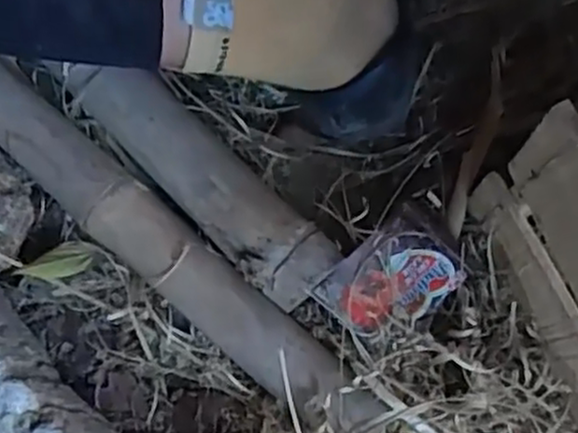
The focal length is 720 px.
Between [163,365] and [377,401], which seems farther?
[163,365]

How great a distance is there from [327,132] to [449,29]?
0.123 m

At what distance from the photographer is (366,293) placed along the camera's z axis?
476 millimetres

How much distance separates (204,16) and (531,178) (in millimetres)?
210

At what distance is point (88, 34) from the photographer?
422 mm

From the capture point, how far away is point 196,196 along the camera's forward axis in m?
0.473

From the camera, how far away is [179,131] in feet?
1.594

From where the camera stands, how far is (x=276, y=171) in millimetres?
534

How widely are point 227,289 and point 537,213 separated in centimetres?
20.0

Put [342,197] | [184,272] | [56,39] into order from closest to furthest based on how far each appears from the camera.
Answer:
[56,39] < [184,272] < [342,197]

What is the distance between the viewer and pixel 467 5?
55.6 cm

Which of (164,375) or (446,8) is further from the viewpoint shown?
(446,8)

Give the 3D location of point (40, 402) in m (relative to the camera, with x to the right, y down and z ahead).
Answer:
(-0.138, 0.104, 0.404)

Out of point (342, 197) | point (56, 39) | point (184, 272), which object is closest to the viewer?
point (56, 39)

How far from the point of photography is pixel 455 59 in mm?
547

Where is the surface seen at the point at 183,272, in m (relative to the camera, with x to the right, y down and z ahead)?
(-0.068, 0.036, 0.470)

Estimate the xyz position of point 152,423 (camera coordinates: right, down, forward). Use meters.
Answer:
(-0.092, 0.140, 0.490)

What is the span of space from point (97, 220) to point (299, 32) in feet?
0.589

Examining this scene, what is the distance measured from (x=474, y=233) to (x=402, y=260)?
0.054 metres

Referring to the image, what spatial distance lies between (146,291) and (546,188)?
0.267 meters

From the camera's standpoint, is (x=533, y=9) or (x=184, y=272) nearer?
(x=184, y=272)

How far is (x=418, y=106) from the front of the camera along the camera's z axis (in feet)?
1.784

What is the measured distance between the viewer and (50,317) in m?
0.505
